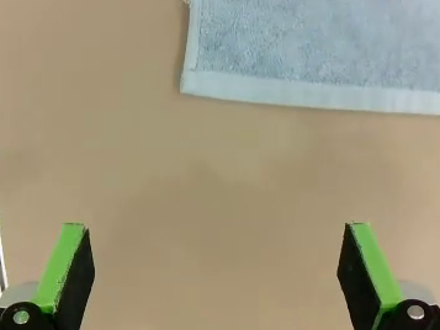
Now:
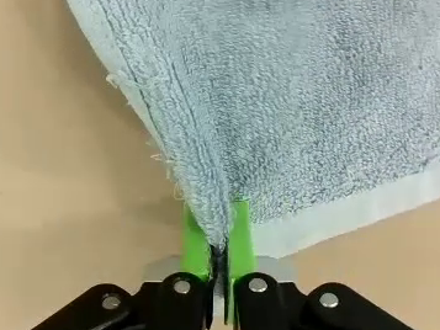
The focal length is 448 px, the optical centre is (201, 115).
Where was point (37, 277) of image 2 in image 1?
[105, 102]
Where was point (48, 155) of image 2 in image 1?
[148, 20]
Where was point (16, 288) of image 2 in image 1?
[86, 108]
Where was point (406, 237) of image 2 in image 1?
[335, 140]
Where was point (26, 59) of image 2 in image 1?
out of view
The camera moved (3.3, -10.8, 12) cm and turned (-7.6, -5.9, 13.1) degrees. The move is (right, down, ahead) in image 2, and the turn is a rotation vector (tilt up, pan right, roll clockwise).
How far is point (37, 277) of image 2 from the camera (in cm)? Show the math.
In image 1: (105, 102)
Lens distortion: too large to triangulate
Depth ≈ 17.9 cm
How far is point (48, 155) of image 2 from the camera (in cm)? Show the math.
In image 1: (148, 20)
Lens distortion: too large to triangulate
Depth ≈ 15.8 cm
